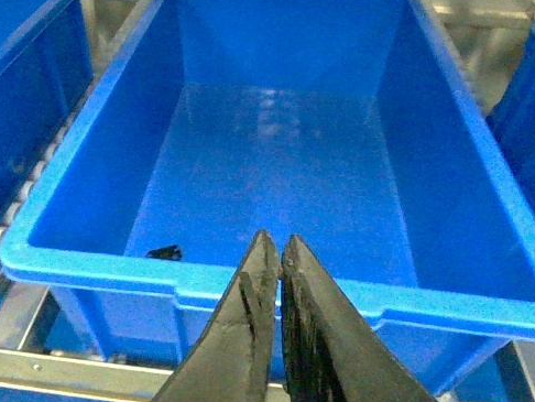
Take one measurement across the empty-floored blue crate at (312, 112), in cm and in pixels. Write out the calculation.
Real size: about 35.1 cm
Edges: (57, 155), (525, 204)
Size in the image = sqrt((525 - 57)^2 + (204 - 155)^2) = 471 px
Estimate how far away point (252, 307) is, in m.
0.074
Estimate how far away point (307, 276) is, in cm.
8.2
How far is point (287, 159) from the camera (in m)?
0.597
